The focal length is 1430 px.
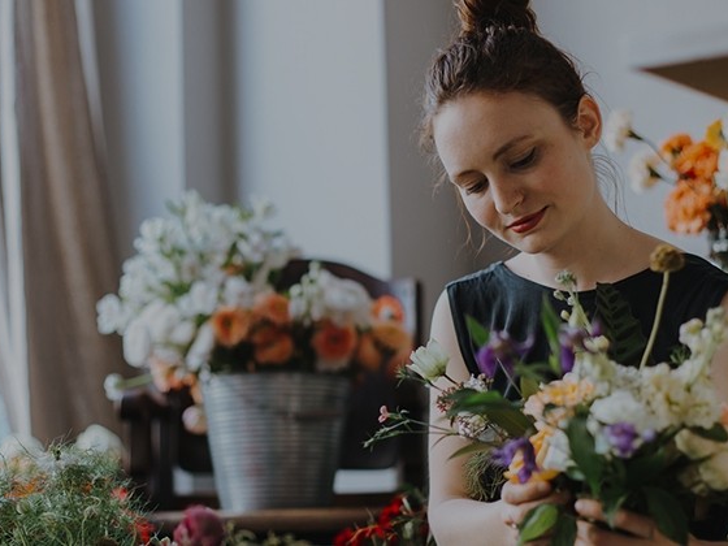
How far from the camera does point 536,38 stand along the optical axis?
1709 mm

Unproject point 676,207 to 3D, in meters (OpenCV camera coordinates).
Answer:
(0.51, -0.11, 2.35)

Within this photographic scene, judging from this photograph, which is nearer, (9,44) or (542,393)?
(542,393)

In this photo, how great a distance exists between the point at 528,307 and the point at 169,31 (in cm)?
257

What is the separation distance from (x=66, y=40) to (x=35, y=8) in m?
0.13

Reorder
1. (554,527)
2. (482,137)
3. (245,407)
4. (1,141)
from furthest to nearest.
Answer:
(1,141)
(245,407)
(482,137)
(554,527)

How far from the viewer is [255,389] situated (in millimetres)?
2850

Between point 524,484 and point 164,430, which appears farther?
point 164,430

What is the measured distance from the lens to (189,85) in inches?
164

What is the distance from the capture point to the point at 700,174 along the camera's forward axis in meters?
2.33

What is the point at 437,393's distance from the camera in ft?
4.97

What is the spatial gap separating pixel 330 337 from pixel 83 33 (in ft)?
5.77

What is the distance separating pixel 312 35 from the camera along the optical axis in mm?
4056

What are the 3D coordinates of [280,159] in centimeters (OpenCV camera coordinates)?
(-24, -33, 415)

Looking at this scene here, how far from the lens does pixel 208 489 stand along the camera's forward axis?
161 inches

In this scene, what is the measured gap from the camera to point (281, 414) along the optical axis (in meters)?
2.84

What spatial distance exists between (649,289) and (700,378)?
25.7 inches

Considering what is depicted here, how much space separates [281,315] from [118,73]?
1.59 meters

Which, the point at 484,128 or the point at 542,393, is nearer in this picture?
the point at 542,393

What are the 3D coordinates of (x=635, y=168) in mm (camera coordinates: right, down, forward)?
(474, -183, 2501)

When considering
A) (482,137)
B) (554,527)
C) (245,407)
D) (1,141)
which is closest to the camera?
(554,527)

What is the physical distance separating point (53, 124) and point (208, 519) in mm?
2242

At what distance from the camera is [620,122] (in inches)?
94.9
